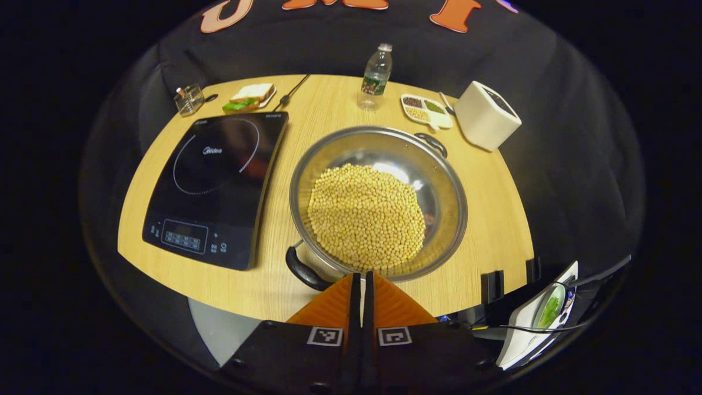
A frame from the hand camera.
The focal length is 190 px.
From where the picture was taken, the small divided dish at (426, 110) is about 0.401 m away.
The nearer to the camera, of the point at (265, 158) and the wooden table at (502, 216), is the point at (265, 158).
The estimated distance from the white box at (486, 115) to the small divided dish at (426, 110) is 0.156 m.
The depth at the point at (468, 231) is 0.274 m.
The range from the camera to the white box at (486, 115) is 0.303 m.
Measured in 3D, the distance from the pot at (378, 201) to the plate at (269, 98) is 0.387 m.
